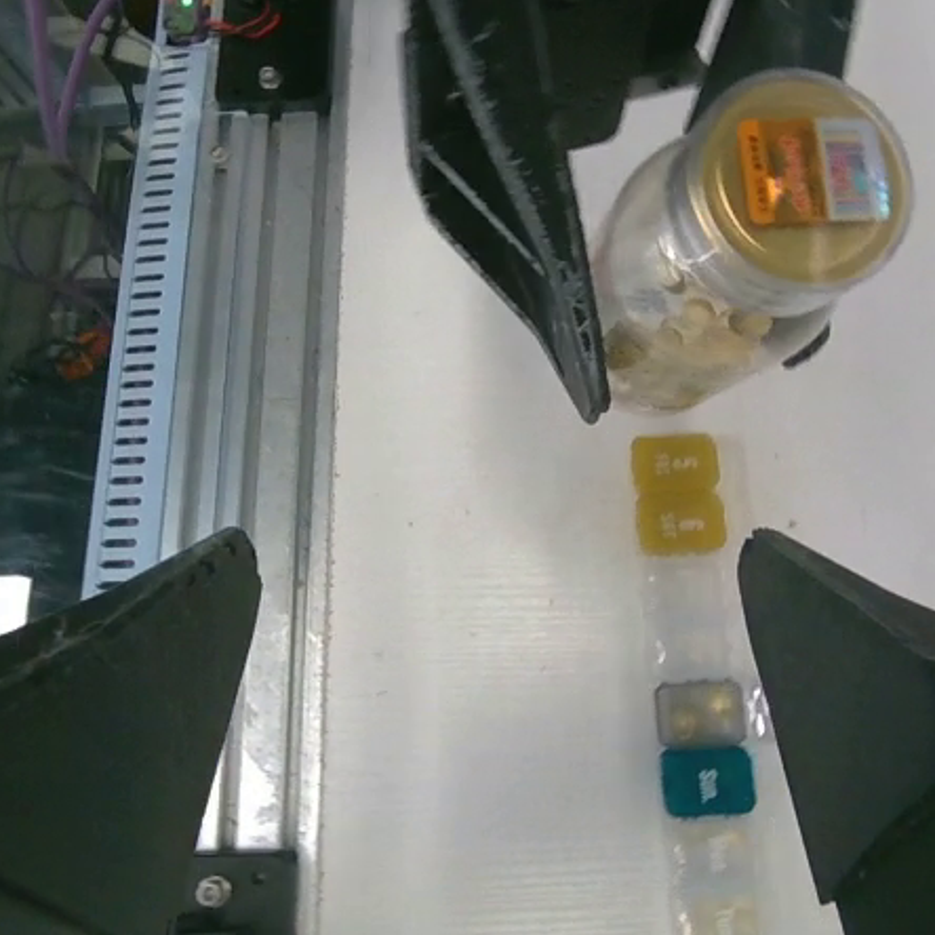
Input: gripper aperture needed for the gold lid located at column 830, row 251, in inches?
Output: Measured across, the gold lid located at column 830, row 251 comes to 1.4 in.
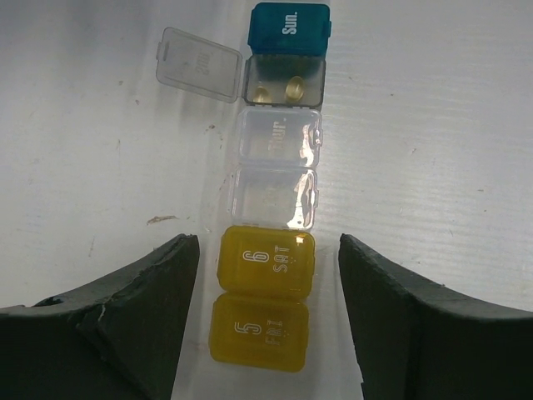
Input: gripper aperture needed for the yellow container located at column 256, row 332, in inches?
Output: Measured across, the yellow container located at column 256, row 332 comes to 1.1 in.
